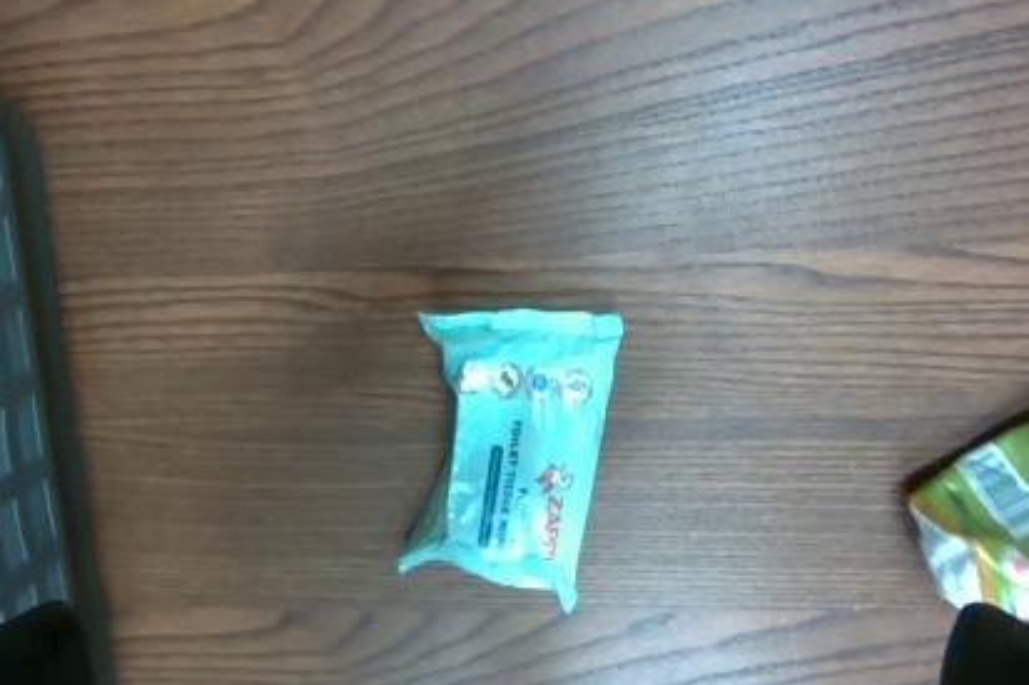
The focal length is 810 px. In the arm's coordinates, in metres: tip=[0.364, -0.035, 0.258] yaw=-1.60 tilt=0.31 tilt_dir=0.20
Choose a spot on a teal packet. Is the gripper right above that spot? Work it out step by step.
Teal packet: at (529, 359)
Where the gripper would land: (544, 350)
Error right in the image ≈ -0.006 m
Error up in the image ≈ -0.004 m
Image right, in the arm's axes = (cos(yaw), sin(yaw)) = (cos(-1.60), sin(-1.60)) = (-0.029, -1.000)
Image up, in the arm's axes = (-sin(yaw), cos(yaw)) = (1.000, -0.029)
Move = error right × image right + error up × image up = -0.006 × (-0.029, -1.000) + (-0.004) × (1.000, -0.029) = (-0.004, 0.006) m
New position = tip + move = (0.364, -0.035) + (-0.004, 0.006) = (0.360, -0.029) m
Length of the move = √((-0.004)² + 0.006²) = 0.007 m
Lined up (within 0.02 m)? 0.007 < 0.02, so yes
